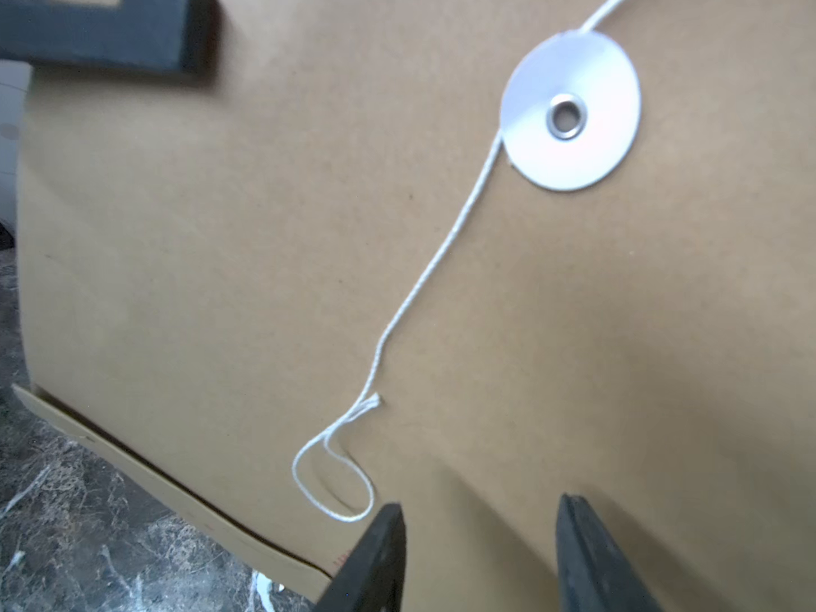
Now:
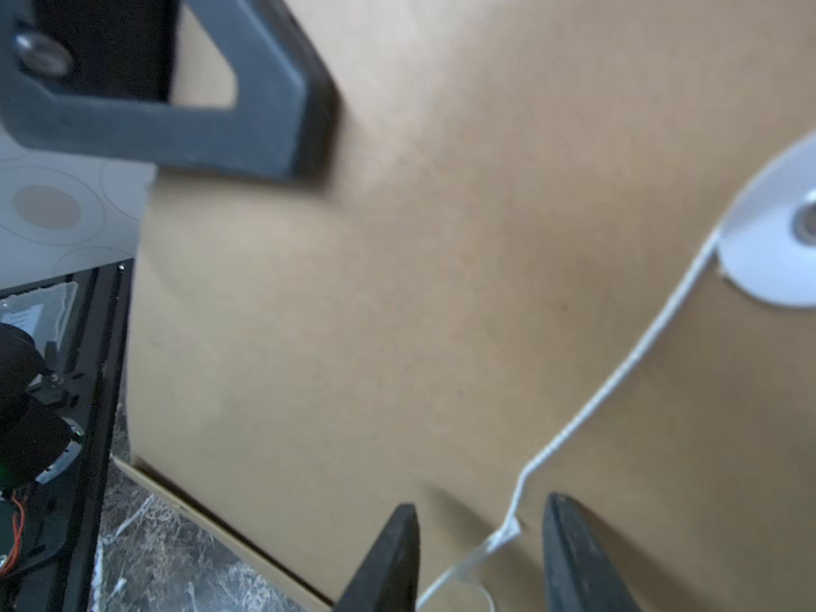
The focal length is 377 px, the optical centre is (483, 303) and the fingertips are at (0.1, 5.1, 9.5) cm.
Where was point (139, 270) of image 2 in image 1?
[23, 182]
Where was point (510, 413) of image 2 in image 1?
[382, 299]
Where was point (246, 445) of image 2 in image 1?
[154, 357]
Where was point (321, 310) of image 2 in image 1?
[216, 202]
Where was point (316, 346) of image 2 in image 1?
[213, 240]
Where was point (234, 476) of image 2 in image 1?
[144, 394]
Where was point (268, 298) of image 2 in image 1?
[167, 192]
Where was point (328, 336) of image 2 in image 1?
[224, 229]
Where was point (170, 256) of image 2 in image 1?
[58, 161]
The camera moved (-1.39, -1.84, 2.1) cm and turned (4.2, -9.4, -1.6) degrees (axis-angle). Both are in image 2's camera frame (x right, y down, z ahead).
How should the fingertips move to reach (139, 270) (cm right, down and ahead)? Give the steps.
Same point in image 1: (23, 182)
Lens distortion: small, but non-square pixels can throw off triangulation
Depth by eye ≈ 10.7 cm
Right of the camera = (x - centre x) * depth / focal length = (139 - 483) * 10.7 / 377 = -9.8 cm
Down from the camera = (y - centre y) * depth / focal length = (270 - 303) * 10.7 / 377 = -0.9 cm
Offset = (right, down, depth) - fingertips = (-9.8, -0.9, 10.7) - (0.1, 5.1, 9.5) = (-9.9, -6.0, 1.2) cm
Would the fingertips close on that exact spot? no
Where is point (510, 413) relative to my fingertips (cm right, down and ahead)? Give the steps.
Same point in image 1: (382, 299)
Lens distortion: small, but non-square pixels can throw off triangulation
Depth by eye ≈ 7.8 cm
Right of the camera ≈ 0.6 cm
Down from the camera ≈ 2.1 cm
Offset = (right, down, depth) - fingertips = (0.6, 2.1, 7.8) - (0.1, 5.1, 9.5) = (0.5, -3.0, -1.7) cm
Would the fingertips close on that exact spot? no
